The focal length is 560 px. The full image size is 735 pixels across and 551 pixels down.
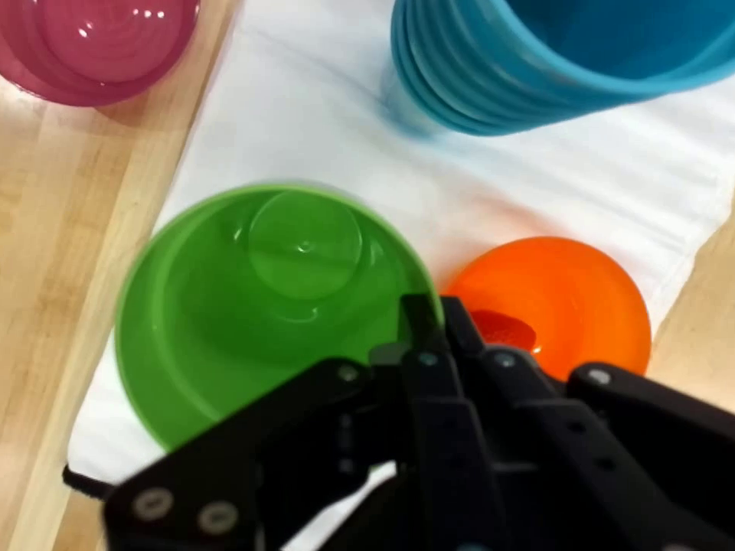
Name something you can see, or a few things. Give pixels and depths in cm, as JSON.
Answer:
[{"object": "pink bowl", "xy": [83, 46], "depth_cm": 31.2}, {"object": "tall green cup", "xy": [204, 306], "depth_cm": 21.1}, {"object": "orange bowl", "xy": [586, 298], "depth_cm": 33.4}]

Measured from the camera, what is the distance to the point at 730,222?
1.184ft

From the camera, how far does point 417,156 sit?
0.34 m

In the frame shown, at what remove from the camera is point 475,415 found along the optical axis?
0.329ft

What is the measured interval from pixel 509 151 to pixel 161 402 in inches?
9.87

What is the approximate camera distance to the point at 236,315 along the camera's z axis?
0.23 m

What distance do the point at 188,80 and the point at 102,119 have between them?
56mm

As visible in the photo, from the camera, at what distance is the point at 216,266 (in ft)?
0.72

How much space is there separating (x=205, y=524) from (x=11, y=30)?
1.056 feet

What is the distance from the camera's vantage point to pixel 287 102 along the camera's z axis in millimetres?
321

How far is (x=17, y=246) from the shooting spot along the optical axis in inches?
12.93

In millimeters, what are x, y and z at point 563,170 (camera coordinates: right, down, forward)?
(117, -63, 345)

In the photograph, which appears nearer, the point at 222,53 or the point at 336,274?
the point at 336,274

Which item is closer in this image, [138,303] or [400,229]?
[138,303]

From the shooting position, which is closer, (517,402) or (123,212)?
(517,402)

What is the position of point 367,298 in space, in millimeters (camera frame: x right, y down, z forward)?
(0, 9, 228)

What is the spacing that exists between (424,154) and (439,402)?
9.90 inches

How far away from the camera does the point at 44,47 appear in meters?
0.31
